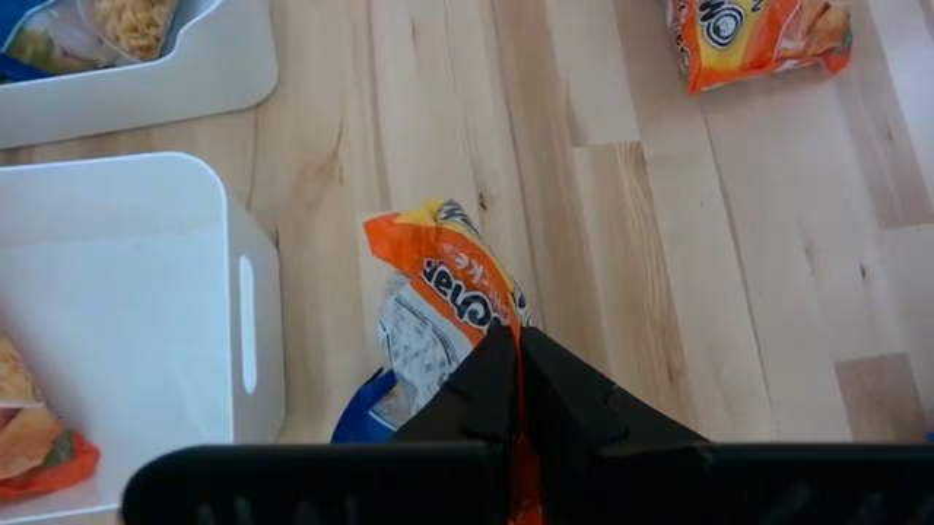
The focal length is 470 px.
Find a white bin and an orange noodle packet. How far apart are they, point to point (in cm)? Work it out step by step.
White bin: at (140, 315), depth ~ 25.0 cm
Orange noodle packet: at (745, 38), depth ~ 26.8 cm
Difference across the image ~ 36.8 cm
Depth difference = 26.8 - 25.0 = 1.8 cm
Distance = sqrt(difference across the image**2 + depth difference**2) = sqrt(36.8**2 + 1.8**2) = 36.8 cm
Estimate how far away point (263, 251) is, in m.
0.238
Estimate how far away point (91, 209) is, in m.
0.221
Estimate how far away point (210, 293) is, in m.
0.253
